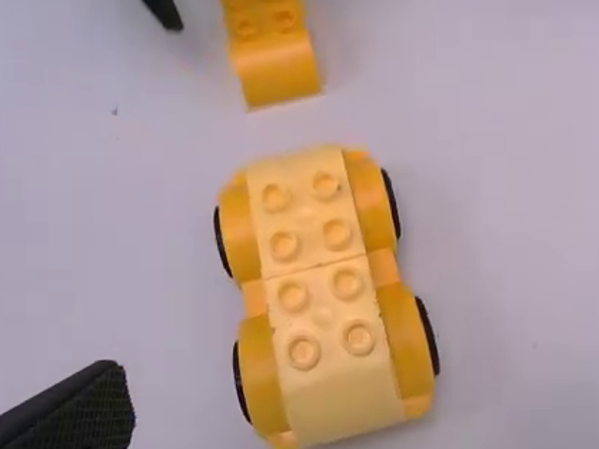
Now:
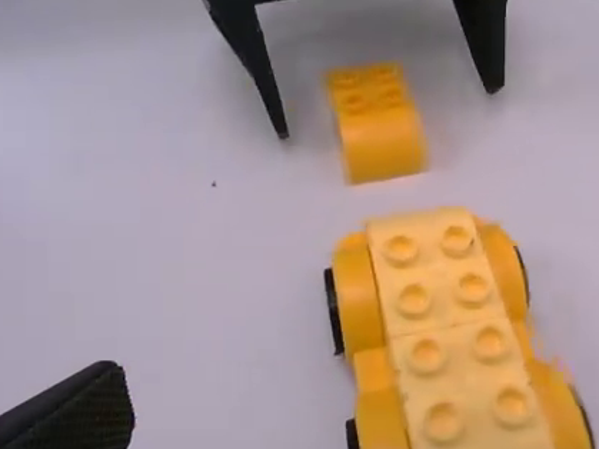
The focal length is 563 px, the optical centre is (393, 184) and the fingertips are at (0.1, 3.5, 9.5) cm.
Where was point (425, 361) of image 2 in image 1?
[290, 299]
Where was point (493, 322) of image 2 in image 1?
[351, 263]
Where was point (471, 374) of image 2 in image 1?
[328, 310]
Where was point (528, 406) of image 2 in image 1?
[373, 336]
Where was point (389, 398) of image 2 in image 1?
[265, 325]
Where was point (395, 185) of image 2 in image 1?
[291, 109]
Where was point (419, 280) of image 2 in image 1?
[287, 229]
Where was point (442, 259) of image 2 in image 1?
[311, 203]
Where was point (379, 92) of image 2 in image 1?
[271, 15]
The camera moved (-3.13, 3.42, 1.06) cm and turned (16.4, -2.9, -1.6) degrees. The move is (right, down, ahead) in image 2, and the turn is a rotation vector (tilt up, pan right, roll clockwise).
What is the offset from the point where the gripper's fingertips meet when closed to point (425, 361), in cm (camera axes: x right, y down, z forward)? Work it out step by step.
Same point in image 1: (290, 299)
Lens distortion: small
Corrected for the turn = (290, 299) rotated by (-16.4, 2.9, 1.6) degrees = (304, 478)
Shift in x = 304 - 425 = -121 px
Pixels from centre = 304 - 393 = -89 px
Depth = (focal length · move right - pixels from centre · move ahead) / shift = (563 · (-3.13) - (-89) · 1.06) / (-121) = (-1762.19 - (-94.34)) / (-121) = -1667.85 / (-121) = 13.8 cm
Right of the camera = (x - centre x) · depth / focal length = (425 - 393) · 13.8 / 563 = 0.8 cm
Down from the camera = (y - centre y) · depth / focal length = (361 - 184) · 13.8 / 563 = 4.3 cm
Offset = (right, down, depth) - fingertips = (0.8, 4.3, 13.8) - (0.1, 3.5, 9.5) = (0.7, 0.8, 4.3) cm
Is that point where the fingertips would close? no
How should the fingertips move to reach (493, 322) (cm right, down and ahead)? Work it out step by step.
Same point in image 1: (351, 263)
Lens distortion: small
Corrected for the turn = (351, 263) rotated by (-16.4, 2.9, 1.6) degrees = (373, 438)
Shift in x = 373 - 493 = -120 px
Pixels from centre = 373 - 393 = -20 px
Depth = (focal length · move right - pixels from centre · move ahead) / shift = (563 · (-3.13) - (-20) · 1.06) / (-120) = (-1762.19 - (-21.2)) / (-120) = -1740.99 / (-120) = 14.5 cm
Right of the camera = (x - centre x) · depth / focal length = (493 - 393) · 14.5 / 563 = 2.6 cm
Down from the camera = (y - centre y) · depth / focal length = (322 - 184) · 14.5 / 563 = 3.6 cm
Offset = (right, down, depth) - fingertips = (2.6, 3.6, 14.5) - (0.1, 3.5, 9.5) = (2.5, 0.1, 5.0) cm
Is that point where the fingertips would close? no
